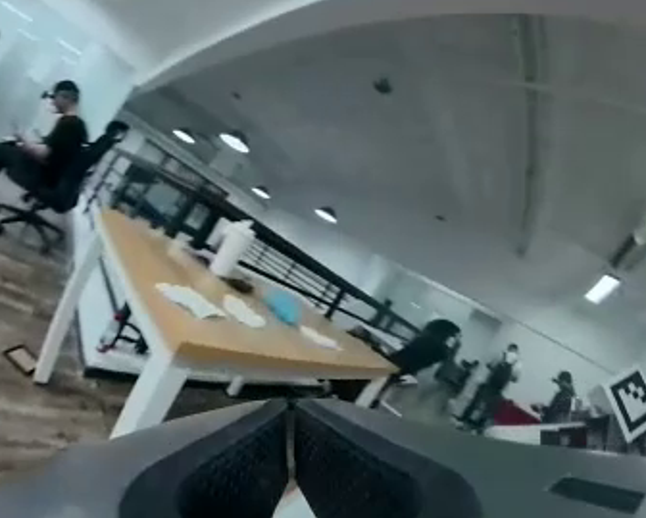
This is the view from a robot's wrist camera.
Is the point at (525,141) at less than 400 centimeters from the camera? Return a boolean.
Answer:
true
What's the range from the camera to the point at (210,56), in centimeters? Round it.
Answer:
around 228 centimeters
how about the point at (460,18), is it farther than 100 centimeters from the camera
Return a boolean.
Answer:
true
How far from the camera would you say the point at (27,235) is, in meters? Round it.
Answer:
around 1.61 meters
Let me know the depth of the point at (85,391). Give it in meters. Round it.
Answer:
around 0.92 meters
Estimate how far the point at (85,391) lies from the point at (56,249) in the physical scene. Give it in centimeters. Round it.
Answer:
around 157 centimeters
